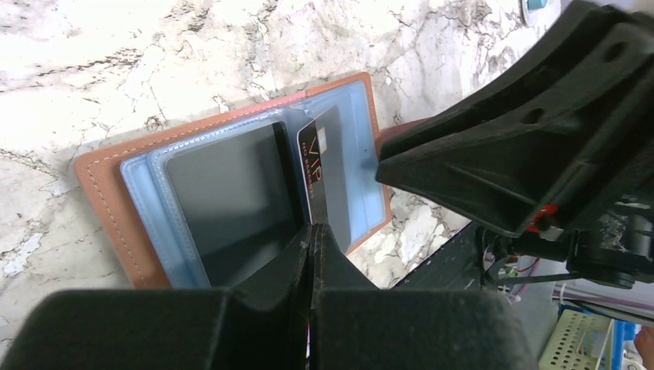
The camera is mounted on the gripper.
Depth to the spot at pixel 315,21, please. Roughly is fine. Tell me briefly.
Somewhere near 0.18 m.

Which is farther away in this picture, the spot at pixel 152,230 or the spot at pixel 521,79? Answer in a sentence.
It would be the spot at pixel 521,79.

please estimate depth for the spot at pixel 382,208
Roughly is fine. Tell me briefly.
Looks like 0.23 m.

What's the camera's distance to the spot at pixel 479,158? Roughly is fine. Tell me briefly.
Looks like 0.16 m.

